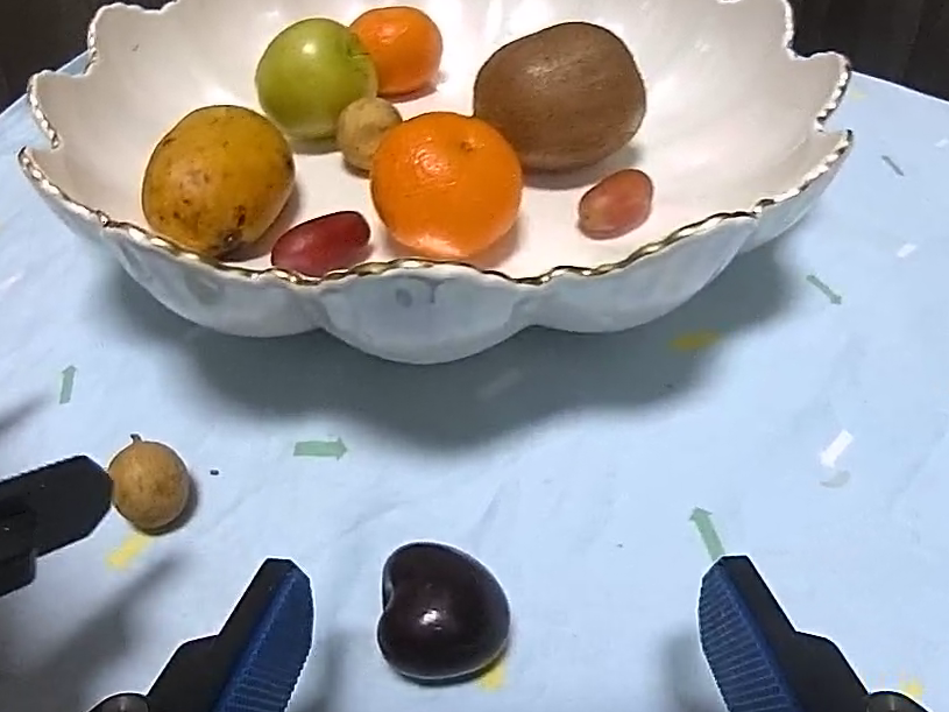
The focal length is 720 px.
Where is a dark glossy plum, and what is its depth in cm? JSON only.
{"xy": [445, 620], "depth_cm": 13.2}
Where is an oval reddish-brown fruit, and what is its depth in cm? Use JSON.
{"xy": [334, 241], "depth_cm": 21.0}
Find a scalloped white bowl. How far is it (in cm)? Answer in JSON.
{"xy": [736, 146], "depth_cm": 24.2}
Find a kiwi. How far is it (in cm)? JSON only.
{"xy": [567, 99], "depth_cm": 22.7}
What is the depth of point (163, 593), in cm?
15.2
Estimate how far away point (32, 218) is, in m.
0.248
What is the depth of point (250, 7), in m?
0.287
